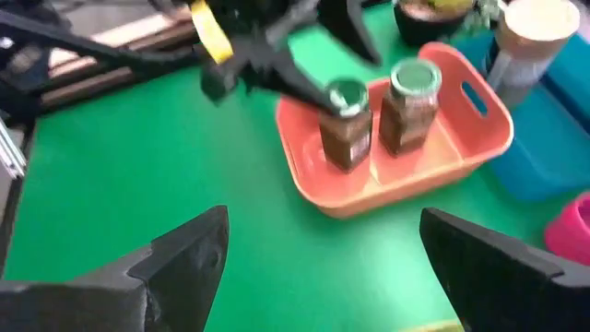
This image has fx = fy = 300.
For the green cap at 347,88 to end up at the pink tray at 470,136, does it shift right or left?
Right.
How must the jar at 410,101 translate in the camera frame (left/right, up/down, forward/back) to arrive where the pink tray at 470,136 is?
Right 8.5cm, then down 2.6cm, then forward 5.3cm.
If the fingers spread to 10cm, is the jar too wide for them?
Nope.
